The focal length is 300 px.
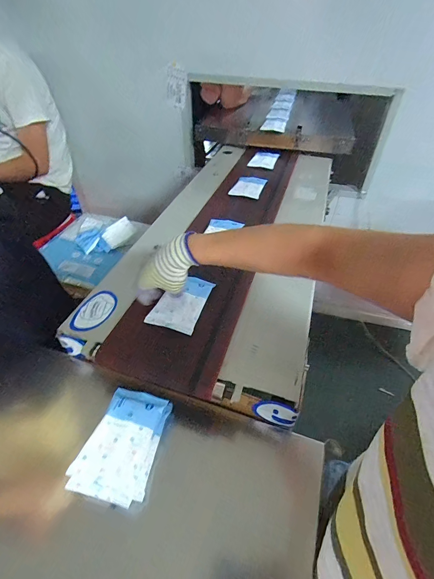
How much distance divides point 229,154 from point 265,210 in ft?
0.828

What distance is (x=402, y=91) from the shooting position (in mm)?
948

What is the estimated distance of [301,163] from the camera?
44.49 inches

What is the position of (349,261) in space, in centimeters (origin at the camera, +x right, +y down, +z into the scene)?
(14.6, -3.0, 32.7)

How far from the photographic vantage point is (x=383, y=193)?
124.2cm

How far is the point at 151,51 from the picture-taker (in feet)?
3.316

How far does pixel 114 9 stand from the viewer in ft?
3.112

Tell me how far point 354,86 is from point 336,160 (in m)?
0.221

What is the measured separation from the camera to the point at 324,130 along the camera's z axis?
134.0 centimetres

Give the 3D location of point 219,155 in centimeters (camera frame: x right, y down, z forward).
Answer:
(1.0, -51.0, 113.3)

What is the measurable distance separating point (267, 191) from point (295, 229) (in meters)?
0.771

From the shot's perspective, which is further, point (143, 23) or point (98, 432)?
point (143, 23)

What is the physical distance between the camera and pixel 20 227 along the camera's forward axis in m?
1.159

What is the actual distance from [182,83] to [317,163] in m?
0.567

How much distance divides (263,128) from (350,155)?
32.5 centimetres

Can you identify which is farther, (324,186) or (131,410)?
(324,186)

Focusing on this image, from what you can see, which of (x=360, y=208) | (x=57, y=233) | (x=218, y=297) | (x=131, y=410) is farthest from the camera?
(x=360, y=208)

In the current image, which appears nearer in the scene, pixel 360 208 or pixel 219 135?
pixel 219 135

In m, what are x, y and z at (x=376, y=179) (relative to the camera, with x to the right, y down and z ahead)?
(0.642, -0.441, 1.197)

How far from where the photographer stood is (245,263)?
428 mm

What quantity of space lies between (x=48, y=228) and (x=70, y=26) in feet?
2.330

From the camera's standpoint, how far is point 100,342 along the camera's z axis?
50.3 cm

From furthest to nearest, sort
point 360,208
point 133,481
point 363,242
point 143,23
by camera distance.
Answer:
point 360,208 → point 143,23 → point 133,481 → point 363,242
